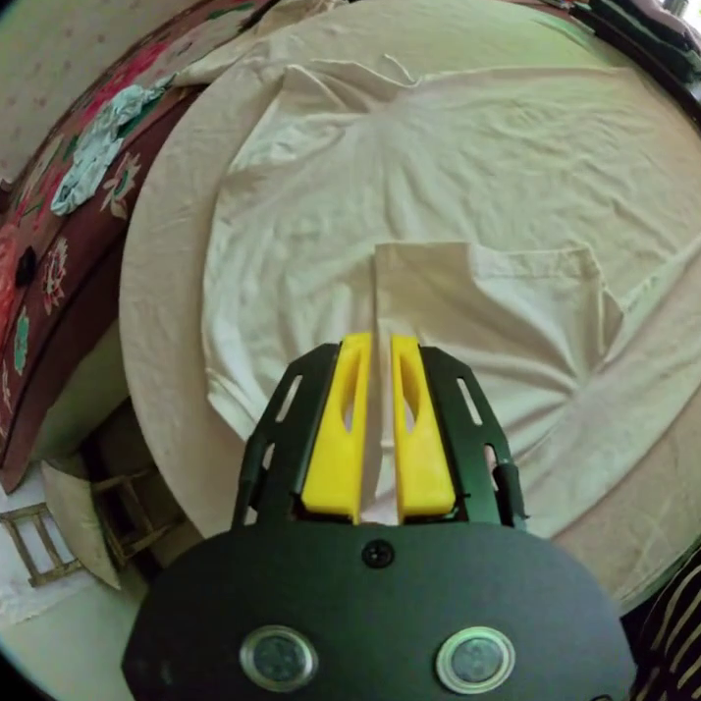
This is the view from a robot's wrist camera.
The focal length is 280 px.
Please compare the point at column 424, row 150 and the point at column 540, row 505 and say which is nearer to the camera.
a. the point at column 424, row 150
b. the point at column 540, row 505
b.
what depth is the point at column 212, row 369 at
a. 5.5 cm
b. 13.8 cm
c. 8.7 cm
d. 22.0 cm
d.
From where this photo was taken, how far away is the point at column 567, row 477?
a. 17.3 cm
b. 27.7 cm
a.
